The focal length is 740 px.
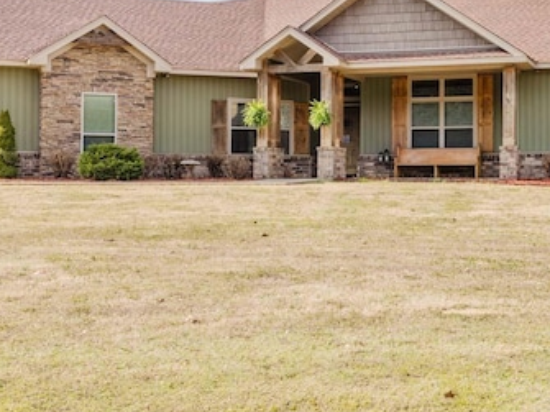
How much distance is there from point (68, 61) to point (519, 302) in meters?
17.0

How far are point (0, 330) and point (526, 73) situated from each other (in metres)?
17.0

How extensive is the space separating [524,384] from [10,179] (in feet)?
56.8

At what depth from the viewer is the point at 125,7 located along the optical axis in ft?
80.1

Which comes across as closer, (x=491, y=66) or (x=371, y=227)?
(x=371, y=227)

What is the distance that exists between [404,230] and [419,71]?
10.7 metres

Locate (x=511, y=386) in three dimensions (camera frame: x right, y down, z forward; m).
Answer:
(1.20, 0.92, 3.70)

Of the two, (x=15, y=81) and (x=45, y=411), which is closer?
(x=45, y=411)

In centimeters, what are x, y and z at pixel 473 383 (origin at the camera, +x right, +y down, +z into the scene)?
(102, 91, 377)

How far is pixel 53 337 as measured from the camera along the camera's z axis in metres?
4.93

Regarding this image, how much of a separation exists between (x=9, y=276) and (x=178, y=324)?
2.38 meters

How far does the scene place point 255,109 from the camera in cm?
1874

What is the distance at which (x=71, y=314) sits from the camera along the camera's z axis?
5.50 metres

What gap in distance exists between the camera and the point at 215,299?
583 cm

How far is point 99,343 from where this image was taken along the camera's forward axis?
4.75 m

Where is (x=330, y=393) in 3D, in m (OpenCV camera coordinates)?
(0.28, 0.93, 3.72)

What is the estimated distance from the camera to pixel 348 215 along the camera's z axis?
35.2 feet

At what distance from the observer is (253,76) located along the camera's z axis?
21.3 meters

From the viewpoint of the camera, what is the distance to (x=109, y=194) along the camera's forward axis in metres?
14.3

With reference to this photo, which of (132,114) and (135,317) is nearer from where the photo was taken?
(135,317)

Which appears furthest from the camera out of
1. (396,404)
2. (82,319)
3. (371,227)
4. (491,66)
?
(491,66)

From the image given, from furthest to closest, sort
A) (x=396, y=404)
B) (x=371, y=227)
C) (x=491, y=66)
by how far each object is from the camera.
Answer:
(x=491, y=66) → (x=371, y=227) → (x=396, y=404)

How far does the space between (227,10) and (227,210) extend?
1561 cm
